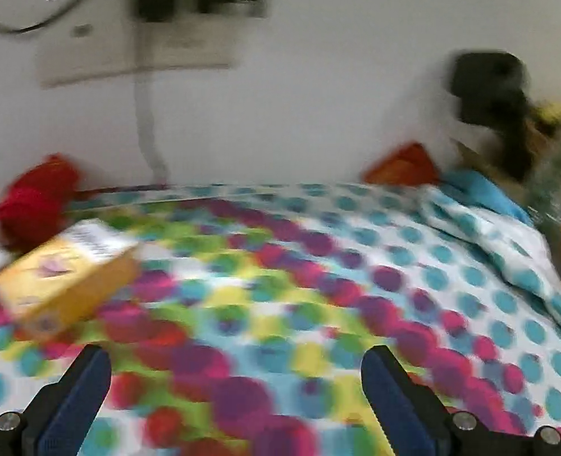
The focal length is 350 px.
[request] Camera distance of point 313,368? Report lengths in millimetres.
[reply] 173mm
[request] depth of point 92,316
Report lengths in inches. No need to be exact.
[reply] 7in
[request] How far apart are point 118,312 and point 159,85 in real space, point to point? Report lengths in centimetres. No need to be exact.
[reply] 19cm
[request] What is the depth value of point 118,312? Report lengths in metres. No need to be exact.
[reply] 0.19m
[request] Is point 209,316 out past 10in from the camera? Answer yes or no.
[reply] no
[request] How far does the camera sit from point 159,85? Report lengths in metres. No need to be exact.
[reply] 0.27m
